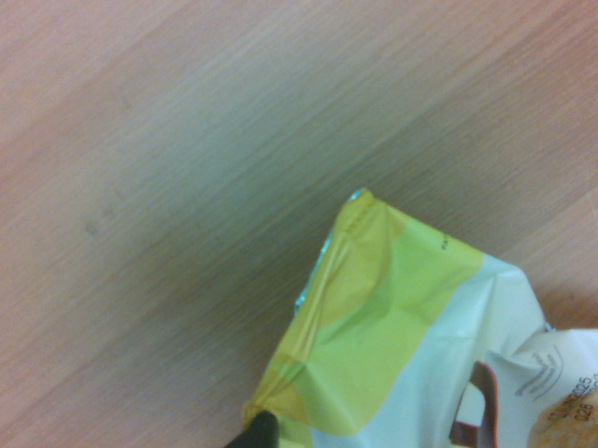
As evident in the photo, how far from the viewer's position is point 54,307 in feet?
0.435

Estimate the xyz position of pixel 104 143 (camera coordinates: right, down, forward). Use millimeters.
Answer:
(-45, -17, 131)

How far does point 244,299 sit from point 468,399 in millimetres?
54

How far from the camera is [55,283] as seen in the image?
132mm

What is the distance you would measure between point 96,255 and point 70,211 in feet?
0.038

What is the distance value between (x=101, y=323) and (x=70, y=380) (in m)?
0.016

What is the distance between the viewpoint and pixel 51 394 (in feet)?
0.442

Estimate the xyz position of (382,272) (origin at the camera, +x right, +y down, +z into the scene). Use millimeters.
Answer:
(17, 11, 119)

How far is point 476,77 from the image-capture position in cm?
13.4

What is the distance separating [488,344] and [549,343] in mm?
13

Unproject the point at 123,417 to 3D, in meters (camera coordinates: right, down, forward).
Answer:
(-0.042, 0.048, 0.136)

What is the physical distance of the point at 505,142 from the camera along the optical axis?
136mm

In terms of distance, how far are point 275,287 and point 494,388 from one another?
0.174ft

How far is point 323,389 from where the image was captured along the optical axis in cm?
11.1

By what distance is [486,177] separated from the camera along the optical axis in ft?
0.446

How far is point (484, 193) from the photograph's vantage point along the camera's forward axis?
0.136 m

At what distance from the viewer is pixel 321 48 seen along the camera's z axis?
13.2 centimetres

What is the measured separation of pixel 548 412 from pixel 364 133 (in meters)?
0.073
